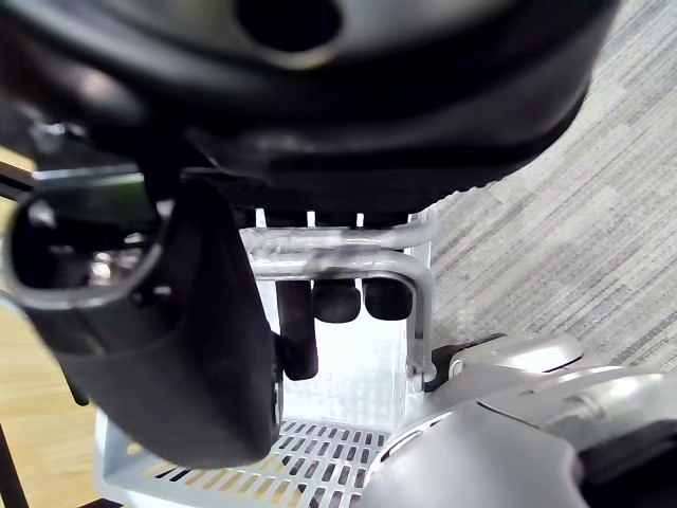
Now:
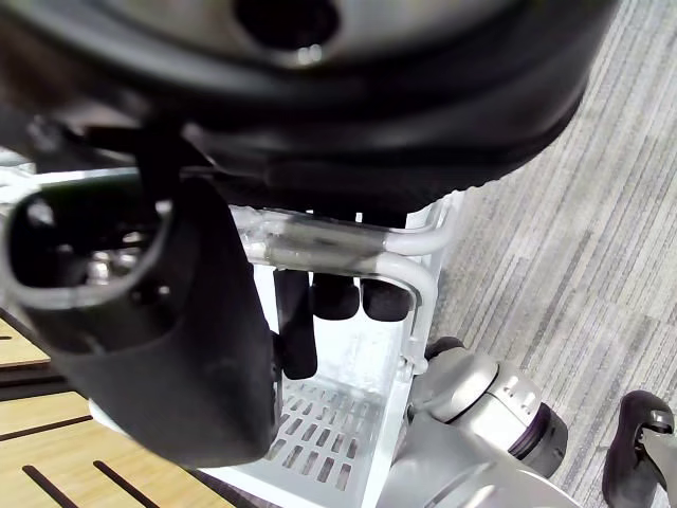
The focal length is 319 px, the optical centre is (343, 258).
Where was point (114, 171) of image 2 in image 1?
moved
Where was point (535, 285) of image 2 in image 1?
[619, 324]
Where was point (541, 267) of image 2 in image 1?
[634, 308]
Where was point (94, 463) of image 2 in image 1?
hidden
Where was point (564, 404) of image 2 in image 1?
hidden
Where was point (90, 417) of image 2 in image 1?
hidden
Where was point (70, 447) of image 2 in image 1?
hidden
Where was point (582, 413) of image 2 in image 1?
hidden
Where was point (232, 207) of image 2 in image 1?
moved
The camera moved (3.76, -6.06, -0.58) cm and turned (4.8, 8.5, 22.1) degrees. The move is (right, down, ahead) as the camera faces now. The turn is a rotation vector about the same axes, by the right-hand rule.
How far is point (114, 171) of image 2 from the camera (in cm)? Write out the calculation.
Match in image 1: it moved, so can't triangulate
Depth by eye ≈ 4.9 cm
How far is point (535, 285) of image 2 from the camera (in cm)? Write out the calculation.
Match in image 1: (619, 324)
Lens distortion: small
With the camera's turn undone = (619, 324) rotated by (-4.8, -8.5, -22.1) degrees = (556, 253)
Parallax in y = 253 - 285 = -32 px
Pixels from centre = 253 - 258 = -5 px
Depth = (focal length · move down - pixels from centre · move ahead) / parallax = (319 · (-6.06) - (-5) · (-0.58)) / (-32) = (-1933.14 - 2.9) / (-32) = -1936.04 / (-32) = 60.5 cm
